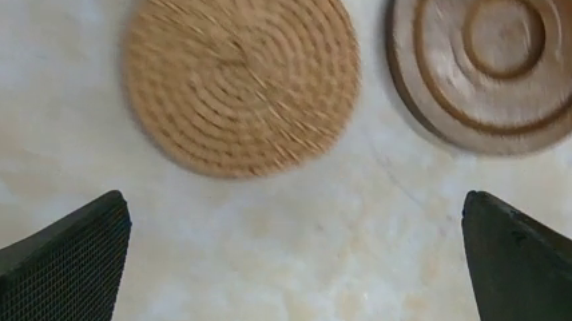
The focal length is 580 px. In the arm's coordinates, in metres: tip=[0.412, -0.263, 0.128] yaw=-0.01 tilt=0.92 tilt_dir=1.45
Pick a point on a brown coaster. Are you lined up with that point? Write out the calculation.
Brown coaster: pixel (241, 39)
Where the gripper would land if lowered straight down: (263, 187)
Offset right in the image: about -0.011 m
Offset up in the image: about 0.062 m
Image right, in the arm's axes = (cos(yaw), sin(yaw)) = (cos(-0.01), sin(-0.01)) = (1.000, -0.010)
Image up, in the arm's axes = (-sin(yaw), cos(yaw)) = (0.010, 1.000)
Move = offset right * image right + offset up * image up = -0.011 * (1.000, -0.010) + 0.062 * (0.010, 1.000) = (-0.010, 0.062) m
Target = tip + move = (0.412, -0.263) + (-0.010, 0.062) = (0.402, -0.201) m
Length of the move = sqrt((-0.010)^2 + 0.062^2) = 0.063 m
Lined up (within 0.02 m)? 0.063 >= 0.02, so no
